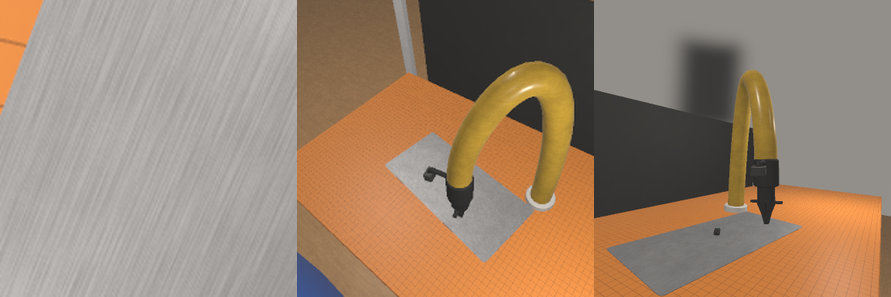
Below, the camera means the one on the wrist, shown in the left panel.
Looking at this photo, what's the depth of the spot at (169, 61), in centimetres? Roughly 16.4 centimetres.
What distance separates the spot at (2, 11) from the camera, in centimetres? Roughly 16.0 centimetres.
For this image, determine the depth of the spot at (162, 266). [centimetres] It's about 17.3 centimetres away.
Distance from the spot at (189, 200) to the spot at (2, 11), in centimetres? Best guess: 6.8 centimetres.
Quick one: depth of the spot at (189, 200), in centimetres? It's 17.1 centimetres away.
What's the distance between the spot at (169, 61) and the spot at (162, 266), in centimetres? 5.4 centimetres
Say the depth of the spot at (105, 182). [centimetres] Roughly 16.8 centimetres.
